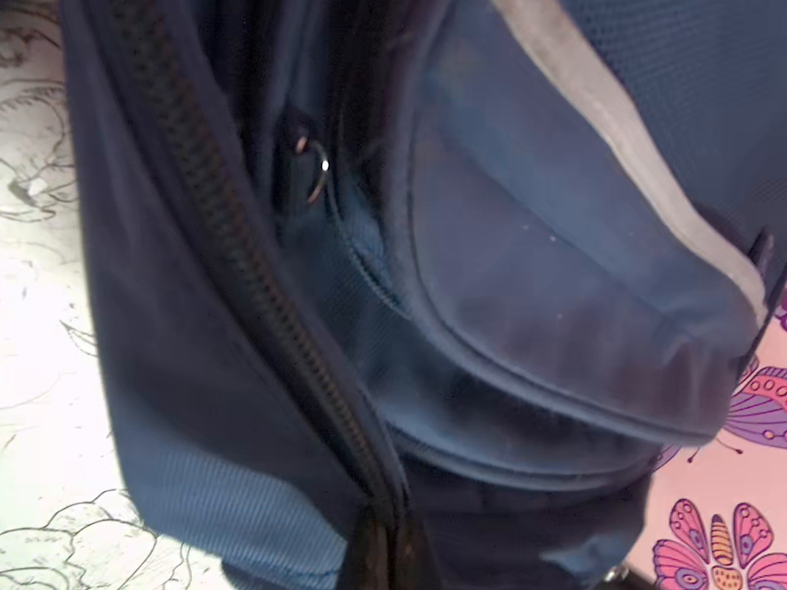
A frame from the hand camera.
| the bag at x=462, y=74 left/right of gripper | Right. |
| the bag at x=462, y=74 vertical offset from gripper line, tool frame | Up by 0.08 metres. |
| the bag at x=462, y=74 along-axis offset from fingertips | 0.01 metres. |
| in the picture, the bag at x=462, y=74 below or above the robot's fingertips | Above. |
